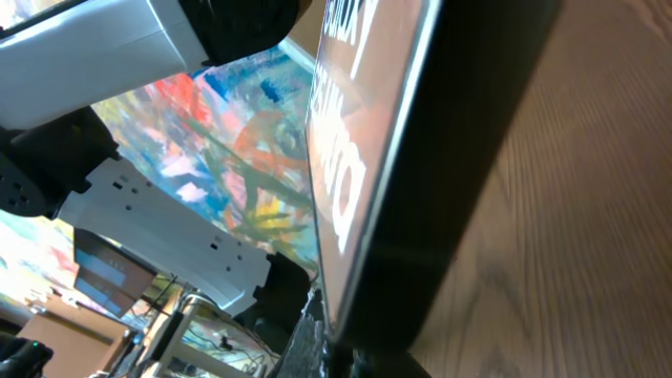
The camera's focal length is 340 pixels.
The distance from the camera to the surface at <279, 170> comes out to 108 centimetres.
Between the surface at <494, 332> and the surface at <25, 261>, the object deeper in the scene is the surface at <25, 261>.
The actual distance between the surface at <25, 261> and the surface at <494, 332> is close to 311 centimetres.
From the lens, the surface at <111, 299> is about 196 centimetres away.
